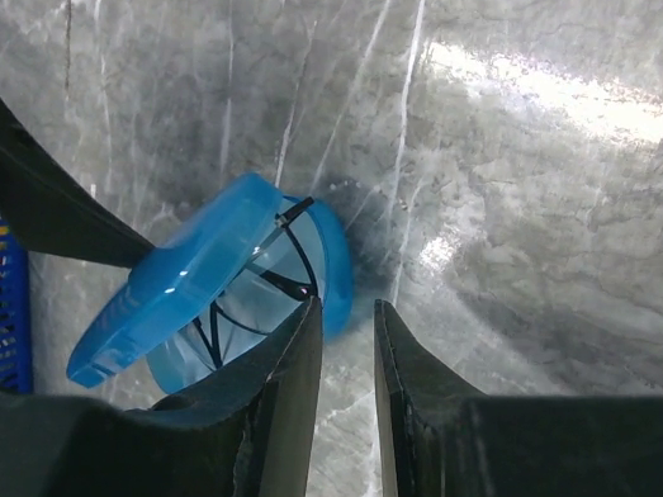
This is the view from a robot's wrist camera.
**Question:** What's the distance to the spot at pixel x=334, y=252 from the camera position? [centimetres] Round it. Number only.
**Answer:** 17

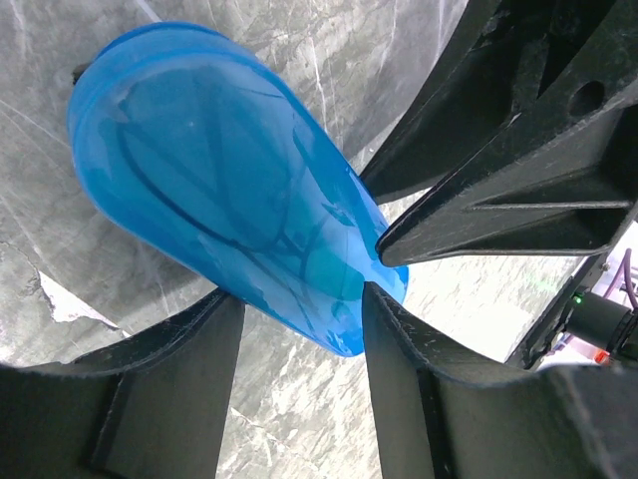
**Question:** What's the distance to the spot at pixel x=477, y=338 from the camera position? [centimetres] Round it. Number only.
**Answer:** 38

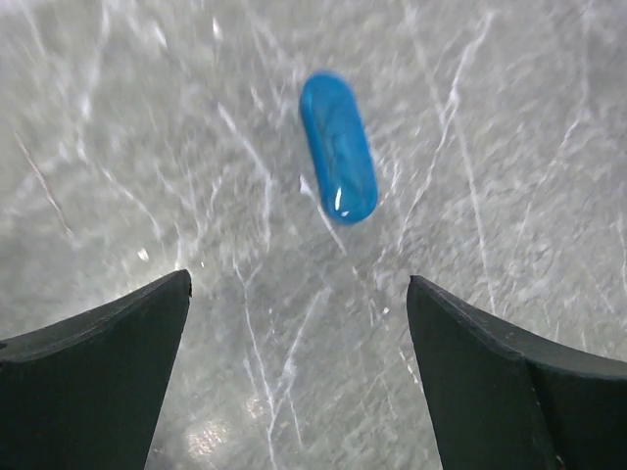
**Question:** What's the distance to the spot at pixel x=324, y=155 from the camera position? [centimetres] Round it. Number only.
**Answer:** 39

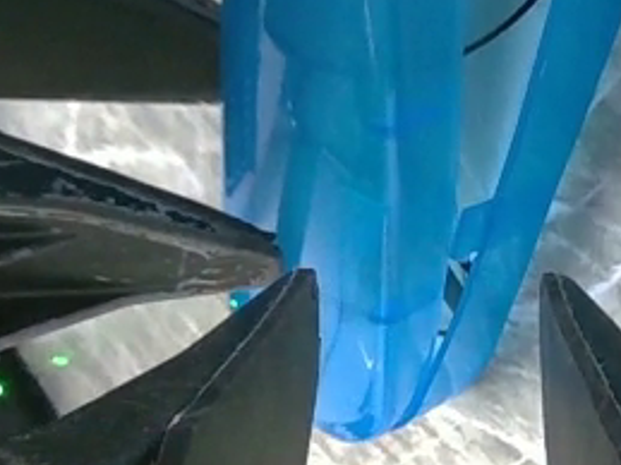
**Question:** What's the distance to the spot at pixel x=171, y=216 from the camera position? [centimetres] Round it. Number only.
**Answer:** 15

